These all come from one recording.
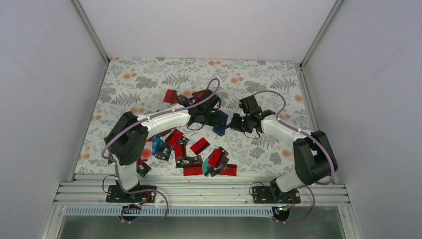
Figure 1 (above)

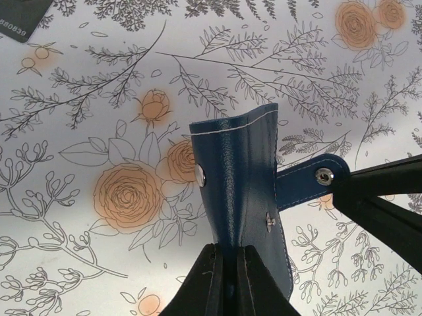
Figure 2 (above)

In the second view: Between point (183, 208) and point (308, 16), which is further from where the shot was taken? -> Point (308, 16)
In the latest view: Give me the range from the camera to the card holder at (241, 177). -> 8.8 cm
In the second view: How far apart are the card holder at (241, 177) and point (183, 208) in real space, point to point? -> 9.7 cm
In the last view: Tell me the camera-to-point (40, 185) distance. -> 15.9 cm
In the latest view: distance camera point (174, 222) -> 17.6 cm
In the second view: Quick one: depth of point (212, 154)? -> 8.4 cm
